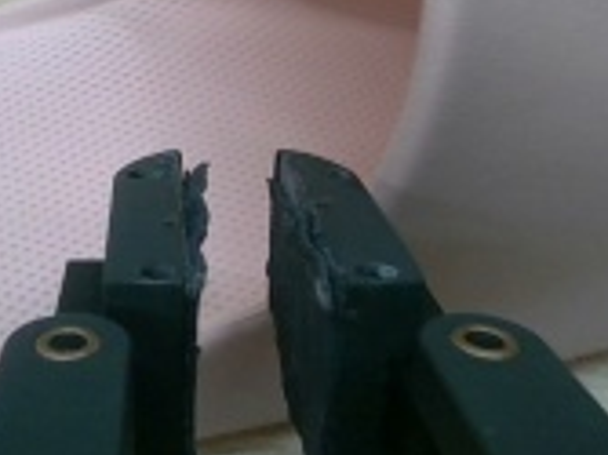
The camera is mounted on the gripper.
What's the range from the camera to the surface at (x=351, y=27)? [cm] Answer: Close to 16.7cm.
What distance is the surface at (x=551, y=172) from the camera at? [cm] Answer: About 11.7cm.
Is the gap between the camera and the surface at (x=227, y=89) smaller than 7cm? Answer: no
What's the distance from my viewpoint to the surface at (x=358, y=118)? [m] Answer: Estimated at 0.161m.
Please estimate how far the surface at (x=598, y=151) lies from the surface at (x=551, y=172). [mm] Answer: roughly 10mm
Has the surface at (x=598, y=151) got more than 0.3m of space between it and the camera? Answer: no
